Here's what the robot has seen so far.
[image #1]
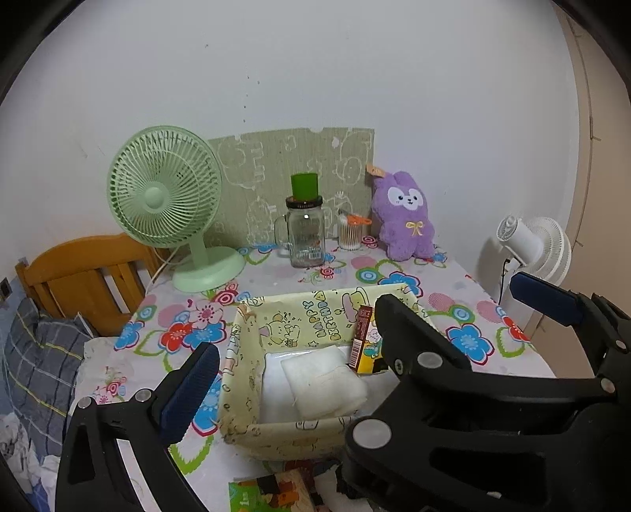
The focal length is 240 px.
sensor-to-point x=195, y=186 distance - 31.5 centimetres
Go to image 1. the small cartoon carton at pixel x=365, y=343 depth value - 24.0 centimetres
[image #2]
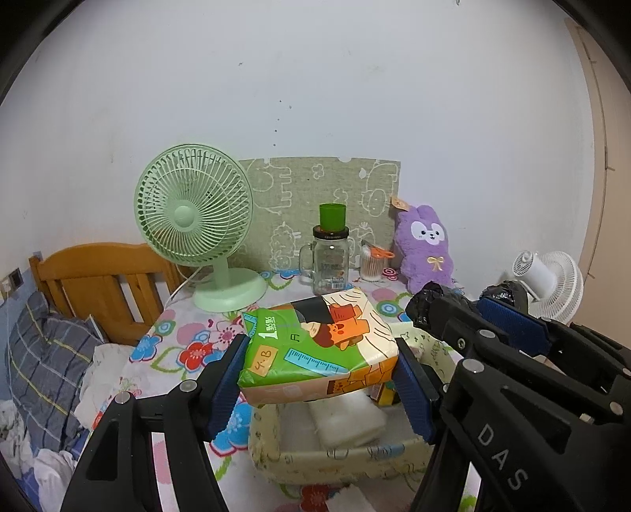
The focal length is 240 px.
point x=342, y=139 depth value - 49.2 centimetres
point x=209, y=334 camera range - 39.1 centimetres
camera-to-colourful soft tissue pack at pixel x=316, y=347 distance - 10.3 centimetres
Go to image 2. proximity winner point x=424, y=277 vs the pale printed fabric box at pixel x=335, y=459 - the pale printed fabric box at pixel x=335, y=459
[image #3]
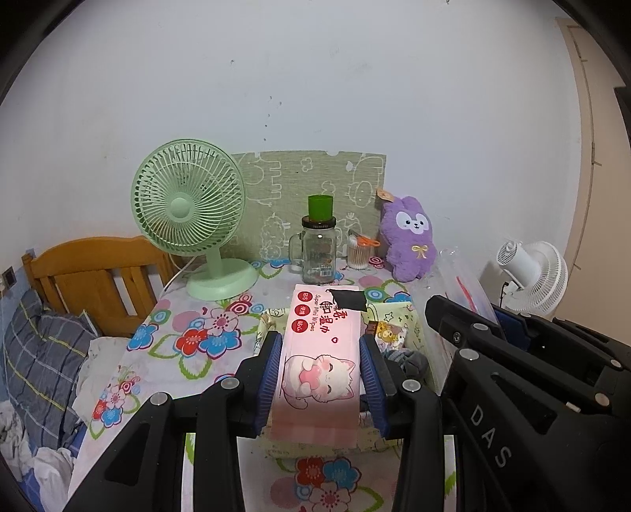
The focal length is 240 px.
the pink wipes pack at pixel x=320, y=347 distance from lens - 11.6 centimetres
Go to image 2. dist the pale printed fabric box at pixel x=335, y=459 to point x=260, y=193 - 53.8 centimetres
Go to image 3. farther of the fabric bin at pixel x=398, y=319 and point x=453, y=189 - point x=453, y=189
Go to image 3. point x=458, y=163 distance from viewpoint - 56.1 centimetres
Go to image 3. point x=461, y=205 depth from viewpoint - 62.5 centimetres
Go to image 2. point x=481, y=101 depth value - 42.9 centimetres
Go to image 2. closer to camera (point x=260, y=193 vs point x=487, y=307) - point x=487, y=307
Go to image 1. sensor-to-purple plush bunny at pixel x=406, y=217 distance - 48.8 centimetres
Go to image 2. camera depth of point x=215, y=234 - 35.5 centimetres
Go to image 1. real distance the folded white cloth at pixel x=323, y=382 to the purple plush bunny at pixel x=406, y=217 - 39.3 centimetres
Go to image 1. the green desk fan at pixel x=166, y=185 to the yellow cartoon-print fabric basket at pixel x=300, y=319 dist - 27.5 centimetres
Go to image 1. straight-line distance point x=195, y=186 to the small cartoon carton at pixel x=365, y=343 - 31.8 centimetres
